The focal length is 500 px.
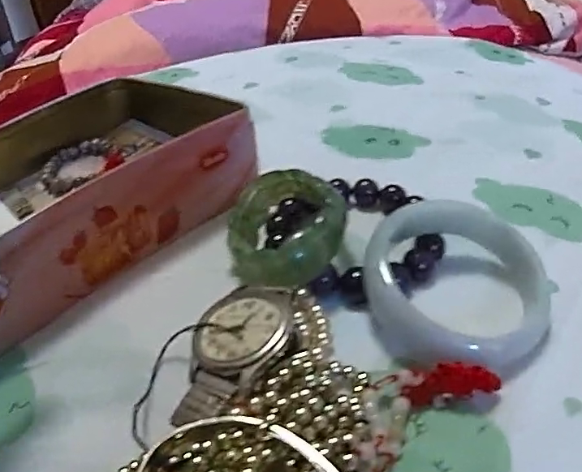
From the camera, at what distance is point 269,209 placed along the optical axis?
24.1cm

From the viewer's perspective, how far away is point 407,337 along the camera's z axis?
0.516ft

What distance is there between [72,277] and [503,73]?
35.8 centimetres

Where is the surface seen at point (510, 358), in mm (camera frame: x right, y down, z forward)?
(74, 37, 152)

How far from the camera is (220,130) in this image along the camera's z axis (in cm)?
23.2

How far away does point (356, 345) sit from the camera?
0.171m

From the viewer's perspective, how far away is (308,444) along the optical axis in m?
0.121

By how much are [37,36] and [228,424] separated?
157.9 centimetres

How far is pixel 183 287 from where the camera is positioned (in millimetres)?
205

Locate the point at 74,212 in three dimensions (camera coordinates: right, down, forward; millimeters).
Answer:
(-86, -13, 189)

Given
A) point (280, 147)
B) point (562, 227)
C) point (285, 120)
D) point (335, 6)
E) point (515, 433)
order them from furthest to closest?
1. point (335, 6)
2. point (285, 120)
3. point (280, 147)
4. point (562, 227)
5. point (515, 433)

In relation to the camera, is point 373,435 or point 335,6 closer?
point 373,435

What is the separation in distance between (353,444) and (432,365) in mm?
41

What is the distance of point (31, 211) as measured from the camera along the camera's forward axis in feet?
0.890

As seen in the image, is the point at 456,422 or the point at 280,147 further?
the point at 280,147

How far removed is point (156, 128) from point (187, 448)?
0.817 feet

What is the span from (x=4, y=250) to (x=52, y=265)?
0.024 meters

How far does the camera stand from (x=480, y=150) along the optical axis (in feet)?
0.914

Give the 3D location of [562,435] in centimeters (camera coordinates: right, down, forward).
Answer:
(8.7, 5.7, 13.0)

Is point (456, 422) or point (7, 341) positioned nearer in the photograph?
point (456, 422)

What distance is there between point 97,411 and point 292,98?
0.895 ft

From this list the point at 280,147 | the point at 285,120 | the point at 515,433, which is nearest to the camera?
the point at 515,433

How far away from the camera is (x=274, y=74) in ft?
1.338
